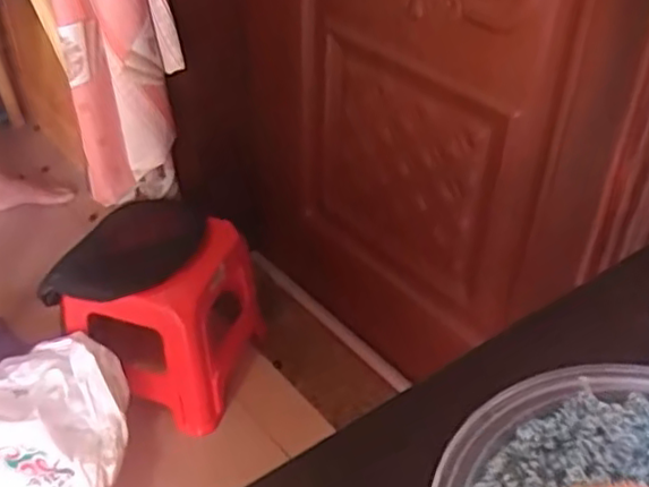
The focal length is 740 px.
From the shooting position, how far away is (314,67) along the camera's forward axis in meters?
1.238

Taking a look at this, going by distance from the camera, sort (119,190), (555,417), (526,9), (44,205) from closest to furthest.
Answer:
(555,417) < (526,9) < (119,190) < (44,205)

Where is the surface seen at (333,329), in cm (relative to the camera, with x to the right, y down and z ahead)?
(1.7, 16.7, 145.2)

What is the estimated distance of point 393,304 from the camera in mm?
1324

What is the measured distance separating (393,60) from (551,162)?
0.273 meters

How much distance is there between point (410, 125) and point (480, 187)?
142mm

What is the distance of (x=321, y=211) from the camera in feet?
4.473

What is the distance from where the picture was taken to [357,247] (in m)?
1.332

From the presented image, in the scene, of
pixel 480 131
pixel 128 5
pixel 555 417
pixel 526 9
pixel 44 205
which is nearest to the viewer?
pixel 555 417

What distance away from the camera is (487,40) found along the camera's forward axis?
919mm

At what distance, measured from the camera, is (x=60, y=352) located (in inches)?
48.01

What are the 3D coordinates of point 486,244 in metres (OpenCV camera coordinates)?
(0.236, 0.001, 1.101)

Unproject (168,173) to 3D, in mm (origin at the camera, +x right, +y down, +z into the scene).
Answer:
(-293, -131, 1379)

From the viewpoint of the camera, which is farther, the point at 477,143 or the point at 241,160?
the point at 241,160

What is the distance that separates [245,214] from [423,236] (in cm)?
38.8

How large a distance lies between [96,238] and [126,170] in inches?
5.46

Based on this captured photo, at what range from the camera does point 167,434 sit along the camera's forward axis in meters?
1.386

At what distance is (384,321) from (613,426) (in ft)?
3.111

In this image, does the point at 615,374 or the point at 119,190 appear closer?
the point at 615,374

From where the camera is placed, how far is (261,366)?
141.5 centimetres

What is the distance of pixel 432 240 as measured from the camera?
118.1 centimetres

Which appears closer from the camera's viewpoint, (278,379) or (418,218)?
(418,218)

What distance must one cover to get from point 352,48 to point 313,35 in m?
0.132
